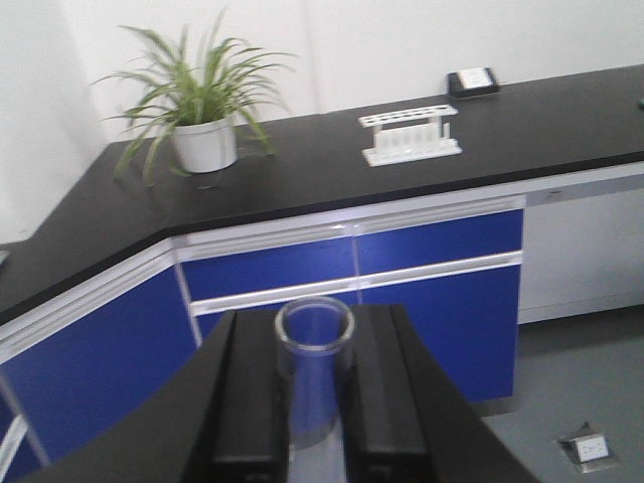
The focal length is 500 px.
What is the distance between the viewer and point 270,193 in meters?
1.08

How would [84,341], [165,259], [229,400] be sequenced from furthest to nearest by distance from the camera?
[165,259]
[84,341]
[229,400]

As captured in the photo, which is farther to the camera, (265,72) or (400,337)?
(265,72)

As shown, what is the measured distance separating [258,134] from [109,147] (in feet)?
1.52

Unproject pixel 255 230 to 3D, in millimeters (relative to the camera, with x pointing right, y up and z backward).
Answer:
(-110, -20, -1021)

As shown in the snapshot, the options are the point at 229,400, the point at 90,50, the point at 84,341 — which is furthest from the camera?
the point at 90,50

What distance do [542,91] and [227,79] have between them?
98.0 cm

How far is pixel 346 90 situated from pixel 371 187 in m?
0.69

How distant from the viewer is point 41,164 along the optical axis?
3.658ft

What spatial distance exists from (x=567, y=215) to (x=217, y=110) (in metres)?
1.18

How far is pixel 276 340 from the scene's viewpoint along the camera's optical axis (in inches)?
4.19

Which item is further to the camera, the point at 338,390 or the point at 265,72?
the point at 265,72

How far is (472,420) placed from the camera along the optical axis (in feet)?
0.26

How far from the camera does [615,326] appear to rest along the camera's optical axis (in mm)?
1745

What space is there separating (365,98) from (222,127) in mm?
646

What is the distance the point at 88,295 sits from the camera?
91.2 centimetres

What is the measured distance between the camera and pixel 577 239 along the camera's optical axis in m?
1.67

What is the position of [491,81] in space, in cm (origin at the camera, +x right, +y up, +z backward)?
(58.5, 44.7, -158.6)

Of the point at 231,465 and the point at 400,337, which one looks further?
the point at 400,337

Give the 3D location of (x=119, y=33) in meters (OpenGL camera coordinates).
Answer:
(-0.552, 0.549, -1.459)

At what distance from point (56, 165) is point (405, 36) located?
1078 millimetres

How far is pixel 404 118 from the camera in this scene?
45.19 inches

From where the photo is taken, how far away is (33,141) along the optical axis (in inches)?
43.33
